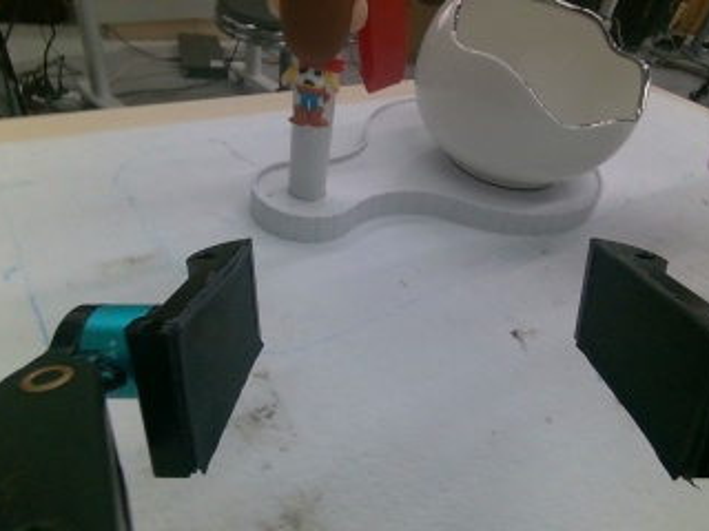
How far away does the figurine post at (309,113) sit from the point where this was shot?
[A] 347 mm [B] 200 mm
B
Where along the depth axis is the point at (45,299), counting from the camera?
[A] 507 mm [B] 814 mm [C] 316 mm [D] 197 mm
D
Between the point at (617,308) and the point at (479,423), how much farther out is the latter?
[A] 87 mm [B] 130 mm
A
What's the straight distance from the point at (492,315) over to the figurine post at (309,113)?
[A] 72 mm [B] 124 mm
B
